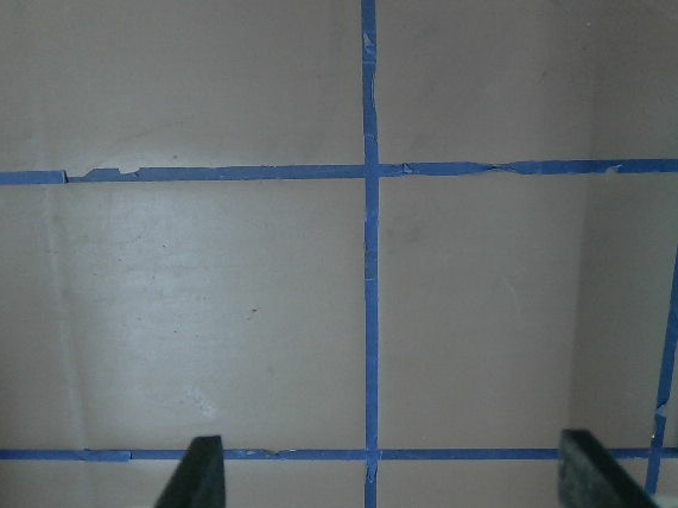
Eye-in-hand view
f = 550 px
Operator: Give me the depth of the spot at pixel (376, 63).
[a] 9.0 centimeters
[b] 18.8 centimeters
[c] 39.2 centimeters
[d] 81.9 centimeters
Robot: c
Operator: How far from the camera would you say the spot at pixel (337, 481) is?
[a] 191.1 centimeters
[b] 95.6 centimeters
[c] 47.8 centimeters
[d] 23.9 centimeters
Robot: c
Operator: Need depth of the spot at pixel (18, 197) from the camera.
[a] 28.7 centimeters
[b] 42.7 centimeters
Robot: b
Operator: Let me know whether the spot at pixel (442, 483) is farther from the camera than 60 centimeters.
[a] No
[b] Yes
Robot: a
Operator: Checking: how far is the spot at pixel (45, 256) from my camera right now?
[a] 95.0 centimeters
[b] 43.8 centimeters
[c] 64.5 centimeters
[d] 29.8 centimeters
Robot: b
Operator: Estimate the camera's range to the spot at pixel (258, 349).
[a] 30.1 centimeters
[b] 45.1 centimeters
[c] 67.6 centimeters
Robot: b
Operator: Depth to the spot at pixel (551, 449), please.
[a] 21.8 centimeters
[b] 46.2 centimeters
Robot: b
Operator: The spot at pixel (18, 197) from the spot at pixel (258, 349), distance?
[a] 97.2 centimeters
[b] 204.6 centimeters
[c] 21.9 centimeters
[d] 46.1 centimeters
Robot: c
